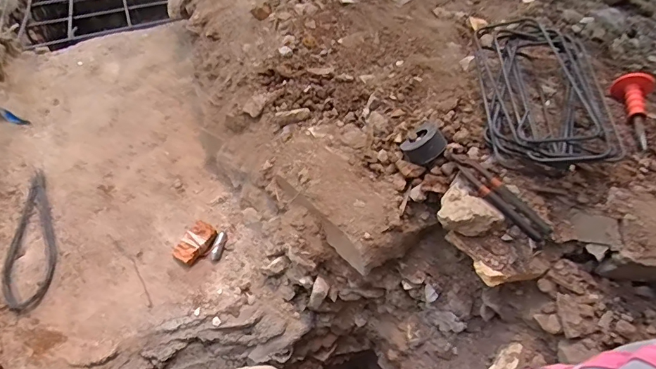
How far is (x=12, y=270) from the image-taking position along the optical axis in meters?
0.976

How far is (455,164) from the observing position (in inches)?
32.73

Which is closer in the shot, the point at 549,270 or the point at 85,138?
the point at 549,270

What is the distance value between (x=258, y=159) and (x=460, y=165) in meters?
0.471

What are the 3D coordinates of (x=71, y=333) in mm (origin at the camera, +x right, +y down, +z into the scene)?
(-536, 311, 887)

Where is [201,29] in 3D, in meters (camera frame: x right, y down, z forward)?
(-0.378, -0.462, 1.267)

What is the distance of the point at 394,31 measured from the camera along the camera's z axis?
1127 millimetres

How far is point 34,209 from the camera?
1.101 metres

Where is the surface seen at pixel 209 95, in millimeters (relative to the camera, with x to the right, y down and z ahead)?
(-328, -247, 1176)

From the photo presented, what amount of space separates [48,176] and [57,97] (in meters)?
0.427

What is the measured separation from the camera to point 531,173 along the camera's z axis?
32.00 inches

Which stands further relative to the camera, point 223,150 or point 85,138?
point 85,138

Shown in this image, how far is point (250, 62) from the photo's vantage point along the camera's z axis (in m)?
1.132

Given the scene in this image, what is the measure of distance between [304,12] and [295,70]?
24.2cm

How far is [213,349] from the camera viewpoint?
93.5cm

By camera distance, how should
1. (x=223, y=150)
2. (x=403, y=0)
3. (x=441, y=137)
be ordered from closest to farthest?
(x=441, y=137) → (x=223, y=150) → (x=403, y=0)

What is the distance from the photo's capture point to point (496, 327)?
0.907m

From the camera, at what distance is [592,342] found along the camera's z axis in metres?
0.788

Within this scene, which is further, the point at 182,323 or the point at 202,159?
the point at 202,159

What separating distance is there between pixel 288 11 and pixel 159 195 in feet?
2.052

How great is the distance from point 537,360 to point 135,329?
2.696ft

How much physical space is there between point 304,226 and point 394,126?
0.964 feet

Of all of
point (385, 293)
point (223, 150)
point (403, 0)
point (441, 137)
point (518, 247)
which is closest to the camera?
point (518, 247)
